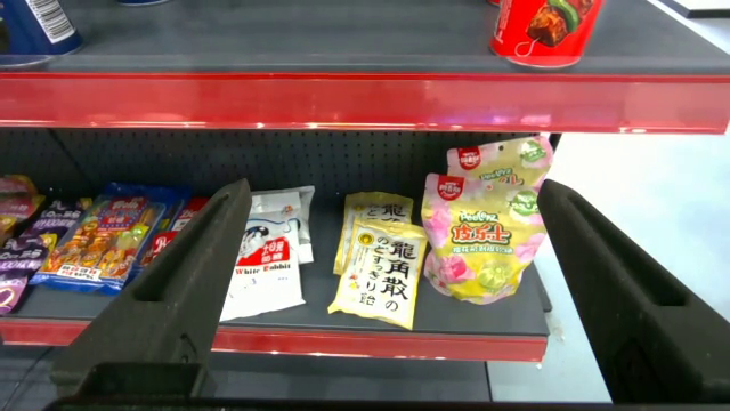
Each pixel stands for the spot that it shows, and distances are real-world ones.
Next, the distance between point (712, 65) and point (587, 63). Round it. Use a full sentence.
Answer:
The distance of point (712, 65) from point (587, 63) is about 0.08m.
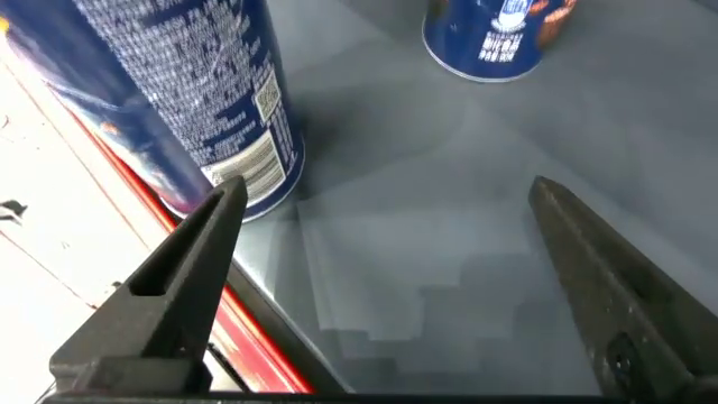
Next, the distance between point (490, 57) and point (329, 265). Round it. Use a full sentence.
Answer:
The distance of point (490, 57) from point (329, 265) is about 0.12m.
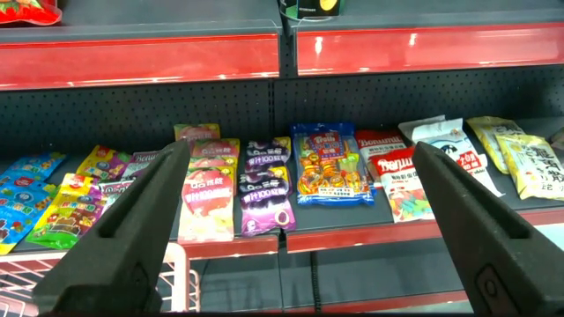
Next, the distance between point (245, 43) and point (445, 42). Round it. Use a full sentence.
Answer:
The distance of point (245, 43) from point (445, 42) is about 0.20m.
